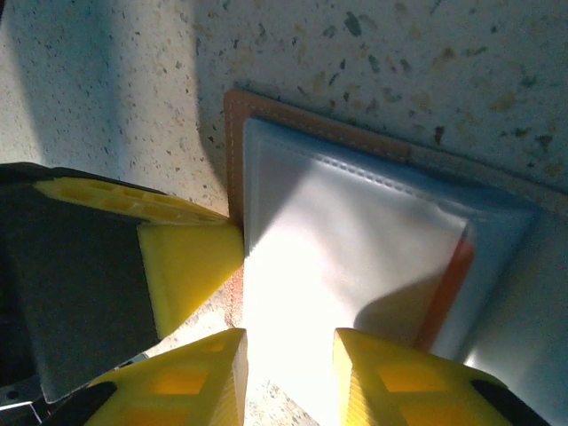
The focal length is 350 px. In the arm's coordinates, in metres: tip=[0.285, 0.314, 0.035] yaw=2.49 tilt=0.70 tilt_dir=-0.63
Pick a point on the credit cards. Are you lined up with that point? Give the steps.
Credit cards: pixel (448, 292)
Spot straight below the gripper: (314, 322)
Gap right in the picture ≈ 0.032 m
Gap up in the picture ≈ 0.028 m
Picture right, in the arm's axes = (cos(yaw), sin(yaw)) = (cos(2.49), sin(2.49)) = (-0.795, 0.606)
Picture up, in the arm's axes = (-sin(yaw), cos(yaw)) = (-0.606, -0.795)
Move = gap right × picture right + gap up × picture up = 0.032 × (-0.795, 0.606) + 0.028 × (-0.606, -0.795) = (-0.042, -0.003) m
Goal = tip + move = (0.285, 0.314) + (-0.042, -0.003) = (0.243, 0.311) m
Length of the move = √((-0.042)² + (-0.003)²) = 0.042 m
Lined up (within 0.02 m)? 0.042 ≥ 0.02, so no
